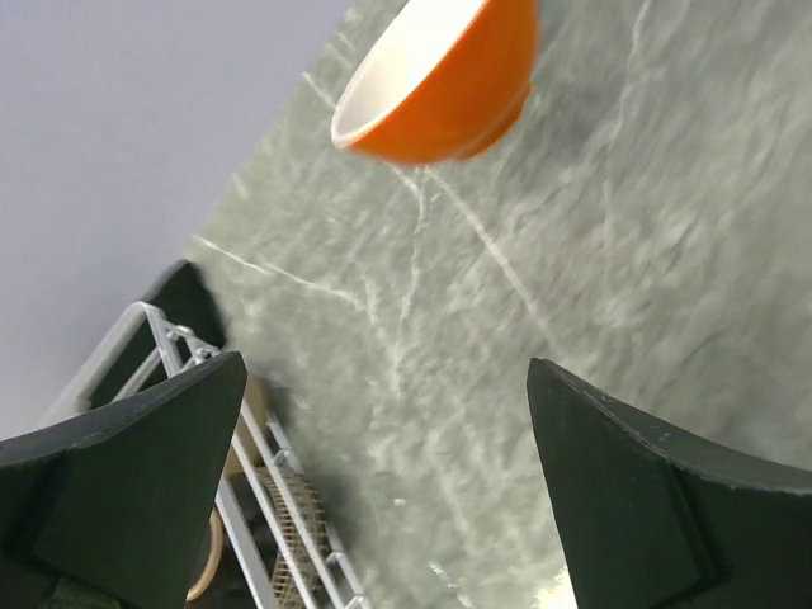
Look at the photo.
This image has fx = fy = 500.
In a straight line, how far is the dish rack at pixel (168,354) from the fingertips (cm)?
22.9
